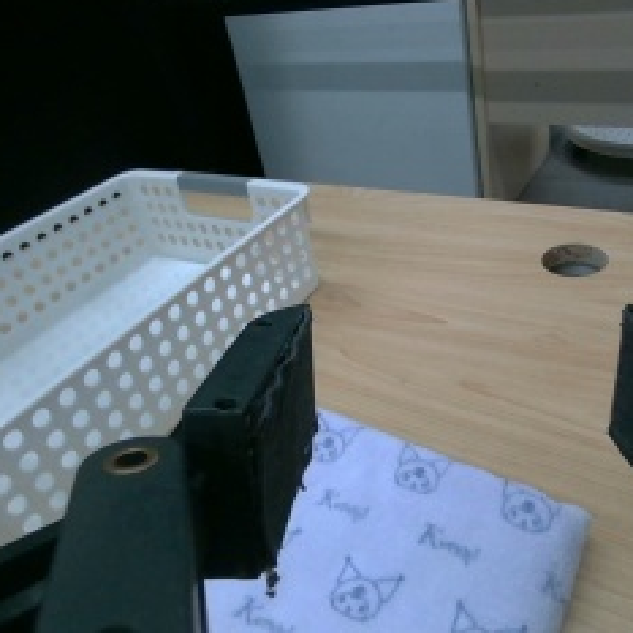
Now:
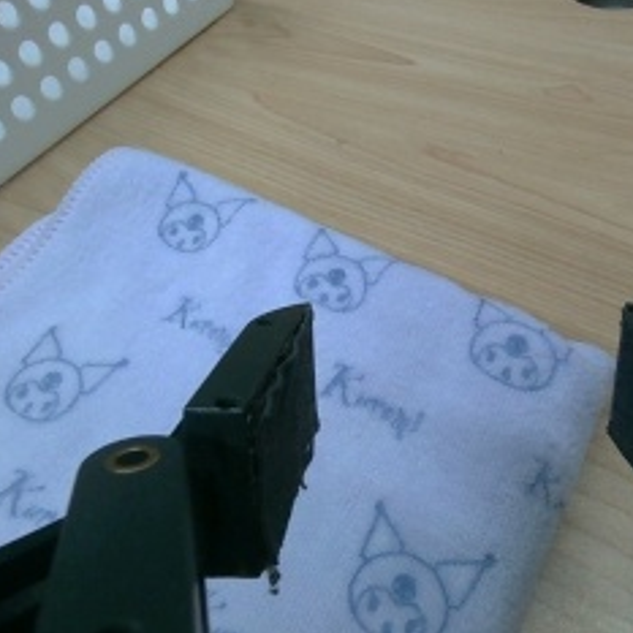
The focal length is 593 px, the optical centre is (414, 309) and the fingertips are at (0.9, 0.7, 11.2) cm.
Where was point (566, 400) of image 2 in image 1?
[560, 537]
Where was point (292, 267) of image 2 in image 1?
[392, 467]
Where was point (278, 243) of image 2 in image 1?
[381, 453]
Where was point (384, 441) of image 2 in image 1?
[458, 567]
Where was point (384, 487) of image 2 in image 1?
[461, 592]
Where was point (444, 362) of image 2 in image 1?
[487, 519]
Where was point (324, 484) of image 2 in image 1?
[426, 594]
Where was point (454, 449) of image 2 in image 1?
[498, 567]
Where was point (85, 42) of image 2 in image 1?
[218, 321]
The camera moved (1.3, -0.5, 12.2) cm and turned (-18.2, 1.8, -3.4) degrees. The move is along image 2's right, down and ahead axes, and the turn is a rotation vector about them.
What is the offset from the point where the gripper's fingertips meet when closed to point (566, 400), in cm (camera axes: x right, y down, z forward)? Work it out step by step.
Match in image 1: (560, 537)
Lens distortion: small
Corrected for the turn = (560, 537) rotated by (18.2, -1.8, 3.4) degrees = (524, 345)
Disparity in y = 345 - 400 = -55 px
Pixels from centre = 345 - 309 = 36 px
Depth = (focal length * move down - pixels from centre * move ahead) / disparity = (593 * (-0.5) - 36 * 12.2) / (-55) = (-296.5 - 439.2) / (-55) = -735.7 / (-55) = 13.4 cm
Right of the camera = (x - centre x) * depth / focal length = (566 - 414) * 13.4 / 593 = 3.4 cm
Down from the camera = (y - centre y) * depth / focal length = (400 - 309) * 13.4 / 593 = 2.1 cm
From the fingertips = (right, down, depth) - fingertips = (3.4, 2.1, 13.4) - (0.9, 0.7, 11.2) = (2.5, 1.4, 2.2) cm
Would closing now pinch that exact spot? no
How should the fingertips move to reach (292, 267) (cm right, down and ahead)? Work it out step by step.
Match in image 1: (392, 467)
Lens distortion: small
Corrected for the turn = (392, 467) rotated by (18.2, -1.8, 3.4) degrees = (371, 273)
Disparity in x = 371 - 292 = 79 px
Pixels from centre = 371 - 414 = -43 px
Depth = (focal length * move right - pixels from centre * move ahead) / disparity = (593 * 1.3 - (-43) * 12.2) / 79 = (770.9 - (-524.6)) / 79 = 1295.5 / 79 = 16.4 cm
Right of the camera = (x - centre x) * depth / focal length = (292 - 414) * 16.4 / 593 = -3.4 cm
Down from the camera = (y - centre y) * depth / focal length = (267 - 309) * 16.4 / 593 = -1.2 cm
From the fingertips = (right, down, depth) - fingertips = (-3.4, -1.2, 16.4) - (0.9, 0.7, 11.2) = (-4.3, -1.9, 5.2) cm
Would closing now pinch that exact spot? no
